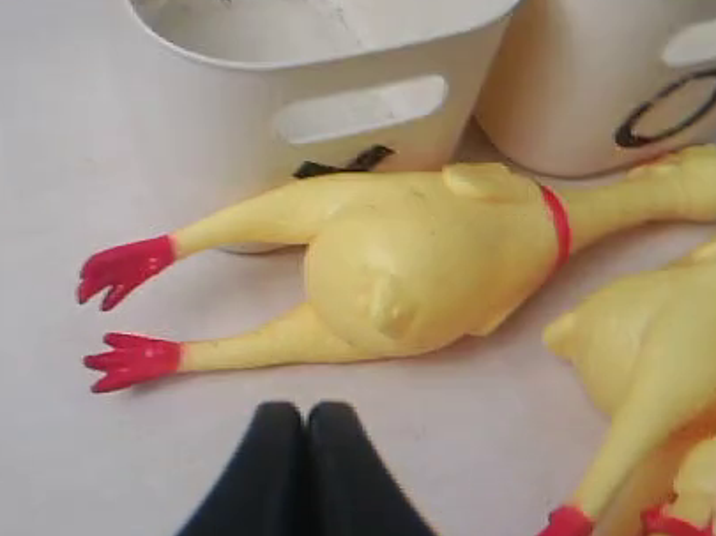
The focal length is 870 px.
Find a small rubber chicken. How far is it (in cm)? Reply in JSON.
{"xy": [663, 345], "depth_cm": 36.3}
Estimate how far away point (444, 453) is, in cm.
39.5
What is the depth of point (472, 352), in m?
0.43
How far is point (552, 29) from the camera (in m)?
0.42
